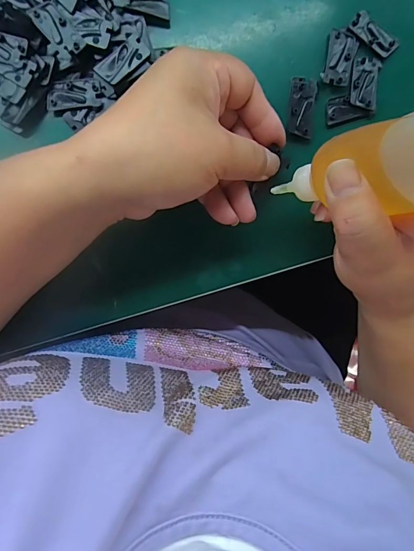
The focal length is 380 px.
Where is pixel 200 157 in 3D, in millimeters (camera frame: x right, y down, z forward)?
(-3, -57, 182)

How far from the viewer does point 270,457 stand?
0.179 m

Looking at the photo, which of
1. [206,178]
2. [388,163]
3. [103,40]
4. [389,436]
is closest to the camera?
[388,163]

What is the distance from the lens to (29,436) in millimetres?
162

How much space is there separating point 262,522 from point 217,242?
16.4cm

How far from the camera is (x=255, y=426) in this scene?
0.190 metres

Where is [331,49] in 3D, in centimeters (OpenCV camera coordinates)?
(8.1, -14.7, 24.5)

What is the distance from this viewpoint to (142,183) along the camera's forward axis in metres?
0.183

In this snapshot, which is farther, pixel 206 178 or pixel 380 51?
pixel 380 51

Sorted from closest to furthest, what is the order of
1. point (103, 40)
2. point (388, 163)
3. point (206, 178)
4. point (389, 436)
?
point (388, 163), point (206, 178), point (389, 436), point (103, 40)

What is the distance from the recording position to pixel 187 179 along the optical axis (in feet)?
0.609

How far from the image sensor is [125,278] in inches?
10.47

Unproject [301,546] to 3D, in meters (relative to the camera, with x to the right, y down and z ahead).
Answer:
(0.040, 0.114, 0.159)

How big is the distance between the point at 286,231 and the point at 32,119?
7.19 inches

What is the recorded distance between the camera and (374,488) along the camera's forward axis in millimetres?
177

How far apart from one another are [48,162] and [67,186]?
1.4 centimetres

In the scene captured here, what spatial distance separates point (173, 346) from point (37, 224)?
122 millimetres

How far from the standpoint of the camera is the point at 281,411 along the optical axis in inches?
7.82

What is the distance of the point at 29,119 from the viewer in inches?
9.59

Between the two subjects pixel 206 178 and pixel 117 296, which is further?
pixel 117 296

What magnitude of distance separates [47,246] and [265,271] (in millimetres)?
143

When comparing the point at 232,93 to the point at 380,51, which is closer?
the point at 232,93
